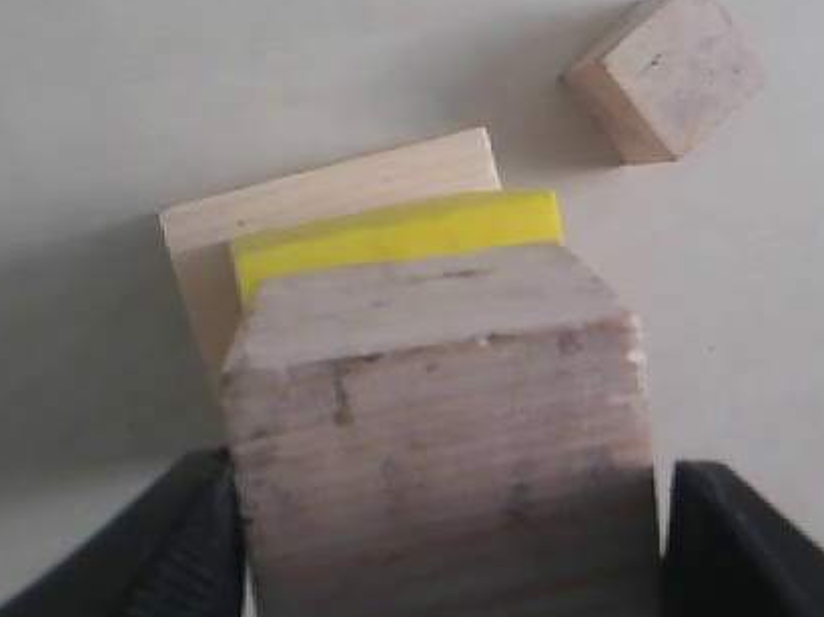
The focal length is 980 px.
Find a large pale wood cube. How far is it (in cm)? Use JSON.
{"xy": [440, 435], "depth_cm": 10.7}
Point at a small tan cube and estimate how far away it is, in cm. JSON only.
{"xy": [670, 71], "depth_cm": 29.0}
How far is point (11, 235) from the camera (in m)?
0.290
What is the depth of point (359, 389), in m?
0.106
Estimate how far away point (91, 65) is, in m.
0.291
